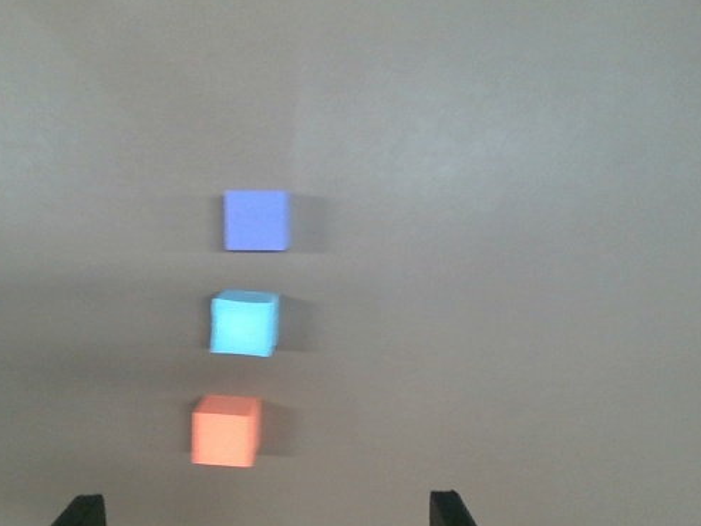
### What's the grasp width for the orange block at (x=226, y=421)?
~2.9 inches

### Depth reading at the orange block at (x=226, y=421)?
~23.9 inches

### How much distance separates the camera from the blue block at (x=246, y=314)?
~22.9 inches

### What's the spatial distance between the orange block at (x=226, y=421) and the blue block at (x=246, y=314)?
~4.9 inches

